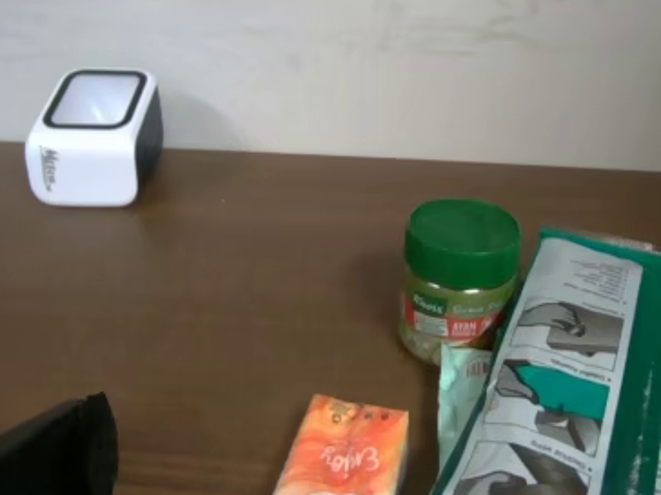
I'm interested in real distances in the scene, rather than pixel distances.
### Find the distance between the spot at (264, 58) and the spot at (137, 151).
0.158 m

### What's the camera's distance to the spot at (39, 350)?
0.373 m

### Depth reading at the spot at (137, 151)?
0.518 m

